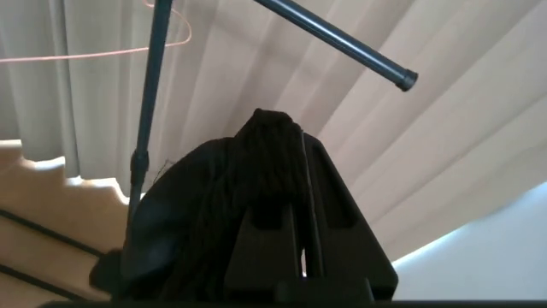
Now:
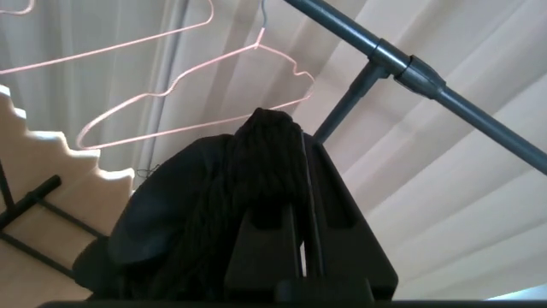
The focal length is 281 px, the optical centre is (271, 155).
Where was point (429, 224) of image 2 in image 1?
[352, 175]
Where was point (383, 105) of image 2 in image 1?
[282, 52]
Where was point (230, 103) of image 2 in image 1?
[135, 67]
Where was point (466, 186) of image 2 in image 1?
[375, 130]
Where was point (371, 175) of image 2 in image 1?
hidden
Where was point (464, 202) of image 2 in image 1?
[378, 147]
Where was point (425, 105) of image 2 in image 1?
[318, 46]
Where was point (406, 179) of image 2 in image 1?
[320, 129]
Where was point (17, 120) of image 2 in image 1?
out of view
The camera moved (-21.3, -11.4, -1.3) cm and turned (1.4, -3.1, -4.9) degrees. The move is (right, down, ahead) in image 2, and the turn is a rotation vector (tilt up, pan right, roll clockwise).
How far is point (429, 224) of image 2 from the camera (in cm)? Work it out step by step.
In image 1: (352, 175)
Lens distortion: small
With the camera's turn undone = (352, 175) rotated by (-1.4, 3.1, 4.9) degrees = (367, 190)
Parallax in x = 367 - 429 = -62 px
Pixels from centre = 367 - 271 = 96 px
Depth = (focal length * move right - pixels from centre * move ahead) / parallax = (281 * (-21.3) - 96 * (-1.3)) / (-62) = (-5985.3 - (-124.8)) / (-62) = -5860.5 / (-62) = 94.5 cm
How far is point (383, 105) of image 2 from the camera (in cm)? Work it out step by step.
In image 1: (282, 52)
Lens distortion: small
With the camera's turn undone = (282, 52) rotated by (-1.4, 3.1, 4.9) degrees = (306, 61)
Parallax in x = 306 - 383 = -77 px
Pixels from centre = 306 - 271 = 35 px
Depth = (focal length * move right - pixels from centre * move ahead) / parallax = (281 * (-21.3) - 35 * (-1.3)) / (-77) = (-5985.3 - (-45.5)) / (-77) = -5939.8 / (-77) = 77.1 cm
